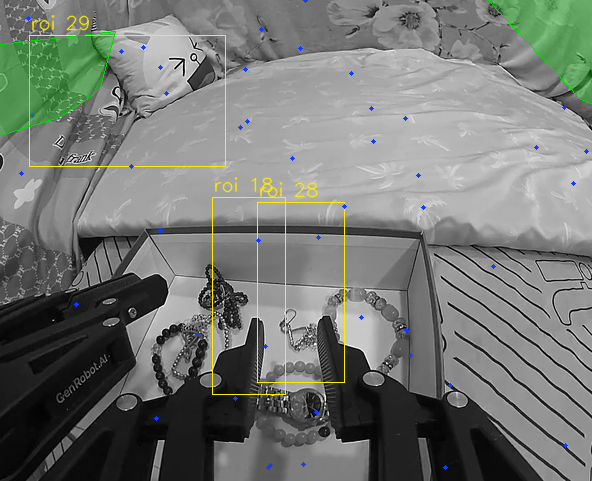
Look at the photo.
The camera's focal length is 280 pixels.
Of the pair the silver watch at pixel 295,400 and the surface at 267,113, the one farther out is the surface at 267,113.
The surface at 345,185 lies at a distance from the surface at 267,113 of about 26.9 cm.
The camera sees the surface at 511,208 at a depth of 22.2 cm.
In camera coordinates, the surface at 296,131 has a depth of 37.8 cm.
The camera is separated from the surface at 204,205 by 27.9 cm.
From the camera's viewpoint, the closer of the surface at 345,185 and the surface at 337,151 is the surface at 345,185.
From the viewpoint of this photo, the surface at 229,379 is 7.9 cm away.
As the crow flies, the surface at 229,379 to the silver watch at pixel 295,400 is 10.1 cm.
